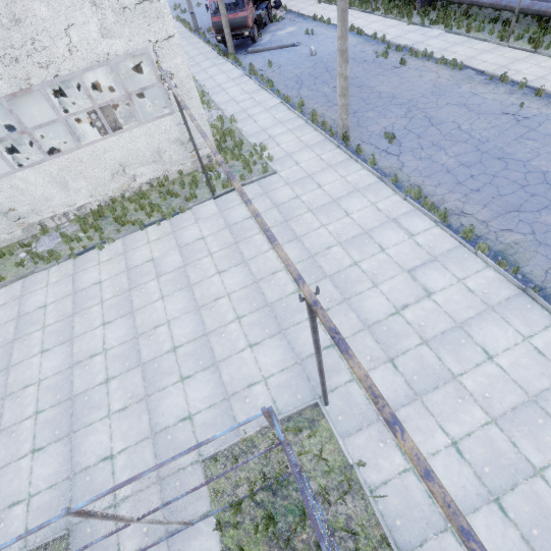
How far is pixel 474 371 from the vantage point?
25.5 feet

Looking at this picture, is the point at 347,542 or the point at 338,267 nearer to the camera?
the point at 347,542

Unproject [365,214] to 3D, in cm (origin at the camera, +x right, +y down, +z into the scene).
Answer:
(312, -217, 1145)

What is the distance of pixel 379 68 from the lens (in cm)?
1856

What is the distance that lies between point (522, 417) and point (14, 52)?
17108 mm

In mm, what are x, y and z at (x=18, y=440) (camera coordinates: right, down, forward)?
(-6685, 4267, 8500)

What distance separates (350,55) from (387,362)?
2061cm

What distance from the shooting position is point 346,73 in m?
12.4

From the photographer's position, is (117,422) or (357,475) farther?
(117,422)

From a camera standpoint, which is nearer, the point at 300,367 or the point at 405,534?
the point at 405,534

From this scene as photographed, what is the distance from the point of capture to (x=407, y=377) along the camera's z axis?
7.92 metres

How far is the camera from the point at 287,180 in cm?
1341

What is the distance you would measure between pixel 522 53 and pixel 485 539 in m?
21.3

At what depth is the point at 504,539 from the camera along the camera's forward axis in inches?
238

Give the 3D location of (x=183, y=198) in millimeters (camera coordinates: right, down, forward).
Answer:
(-4017, -3400, 13909)

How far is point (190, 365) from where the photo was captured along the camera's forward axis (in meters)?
9.01

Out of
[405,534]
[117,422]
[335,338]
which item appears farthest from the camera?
[117,422]

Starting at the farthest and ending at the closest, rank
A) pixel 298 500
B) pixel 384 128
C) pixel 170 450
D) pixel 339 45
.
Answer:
pixel 384 128 > pixel 339 45 > pixel 170 450 > pixel 298 500

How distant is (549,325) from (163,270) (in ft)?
36.4

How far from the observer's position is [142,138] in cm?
1323

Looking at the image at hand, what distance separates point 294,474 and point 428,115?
52.3ft

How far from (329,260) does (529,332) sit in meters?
5.27

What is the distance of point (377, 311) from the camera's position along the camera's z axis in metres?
9.08
